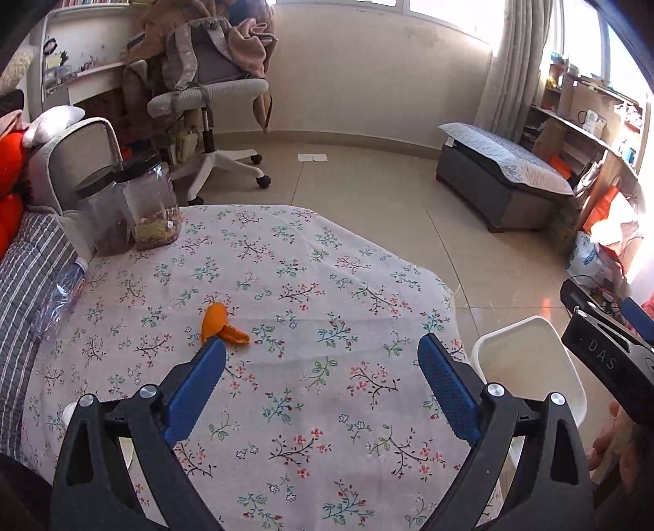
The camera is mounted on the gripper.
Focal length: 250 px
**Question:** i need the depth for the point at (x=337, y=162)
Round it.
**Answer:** Roughly 137 centimeters.

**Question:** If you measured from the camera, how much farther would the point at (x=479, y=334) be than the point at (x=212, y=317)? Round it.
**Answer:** The point at (x=479, y=334) sits 32 centimeters further back.

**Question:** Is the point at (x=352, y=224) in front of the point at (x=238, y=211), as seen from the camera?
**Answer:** no

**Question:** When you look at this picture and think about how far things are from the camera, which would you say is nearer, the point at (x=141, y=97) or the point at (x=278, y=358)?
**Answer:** The point at (x=278, y=358), by the look of it.

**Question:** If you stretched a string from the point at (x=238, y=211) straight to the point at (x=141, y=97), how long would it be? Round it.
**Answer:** approx 98 centimeters

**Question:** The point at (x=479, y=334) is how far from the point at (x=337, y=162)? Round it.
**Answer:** Roughly 117 centimeters in a straight line.

